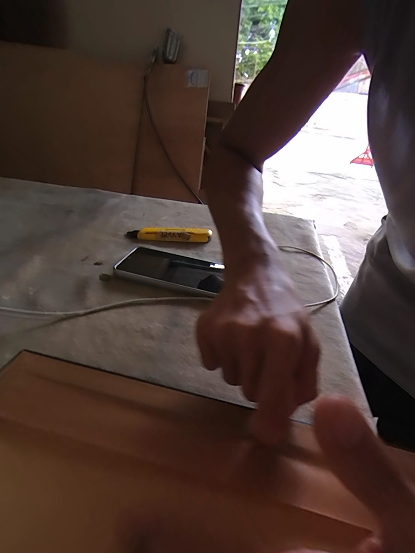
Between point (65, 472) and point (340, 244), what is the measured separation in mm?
2596

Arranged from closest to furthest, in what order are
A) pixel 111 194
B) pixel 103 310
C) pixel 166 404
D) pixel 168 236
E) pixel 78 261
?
1. pixel 166 404
2. pixel 103 310
3. pixel 78 261
4. pixel 168 236
5. pixel 111 194

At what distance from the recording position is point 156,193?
4.399 feet

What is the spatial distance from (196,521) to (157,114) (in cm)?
140.6

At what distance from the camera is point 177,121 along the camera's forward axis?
1.28 meters

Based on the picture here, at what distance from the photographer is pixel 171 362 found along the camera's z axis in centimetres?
23.7

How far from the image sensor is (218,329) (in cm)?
17.3

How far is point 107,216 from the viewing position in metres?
0.51

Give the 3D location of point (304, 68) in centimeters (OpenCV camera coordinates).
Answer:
(9.3, -19.9, 24.6)

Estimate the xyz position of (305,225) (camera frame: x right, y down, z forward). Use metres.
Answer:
(0.205, -0.106, 0.537)

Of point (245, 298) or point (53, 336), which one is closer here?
point (245, 298)

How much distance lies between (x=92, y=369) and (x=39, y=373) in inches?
1.50

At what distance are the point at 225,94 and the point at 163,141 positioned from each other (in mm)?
393

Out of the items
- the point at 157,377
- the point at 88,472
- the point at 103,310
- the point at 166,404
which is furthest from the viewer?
the point at 103,310

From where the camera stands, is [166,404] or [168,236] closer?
[166,404]

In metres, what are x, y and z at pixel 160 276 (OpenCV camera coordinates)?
(-0.110, 0.000, 0.598)

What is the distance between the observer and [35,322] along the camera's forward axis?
10.39 inches

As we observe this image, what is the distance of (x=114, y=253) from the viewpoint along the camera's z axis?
15.63 inches

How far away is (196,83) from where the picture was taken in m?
1.20

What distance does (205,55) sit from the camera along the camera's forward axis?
128.1cm

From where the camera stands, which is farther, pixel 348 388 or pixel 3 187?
pixel 3 187

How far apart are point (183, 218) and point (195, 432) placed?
436mm

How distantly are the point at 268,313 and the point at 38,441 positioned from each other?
16.5cm
